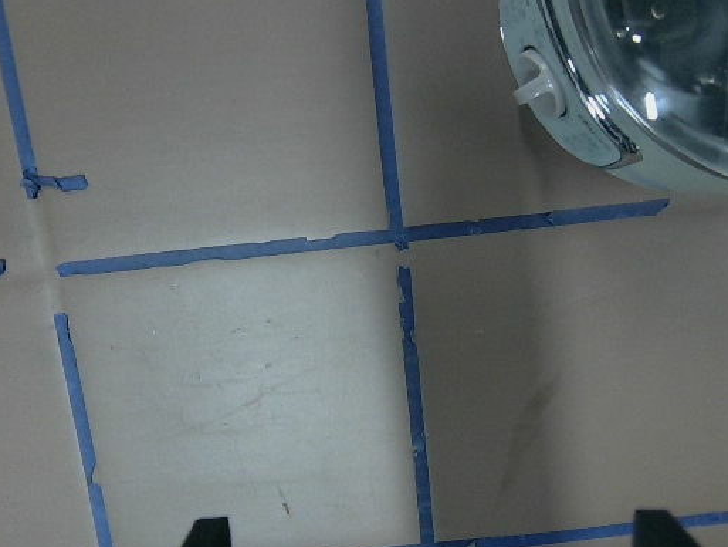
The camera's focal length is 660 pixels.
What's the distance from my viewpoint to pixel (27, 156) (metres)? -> 0.44 m from the camera.
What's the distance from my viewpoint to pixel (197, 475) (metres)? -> 0.48 m from the camera.
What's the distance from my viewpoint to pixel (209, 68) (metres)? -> 0.43 m from the camera.
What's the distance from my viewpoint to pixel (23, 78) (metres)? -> 0.43 m from the camera.
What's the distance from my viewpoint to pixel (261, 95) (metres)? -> 0.43 m from the camera.
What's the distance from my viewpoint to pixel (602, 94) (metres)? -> 0.30 m from the camera.
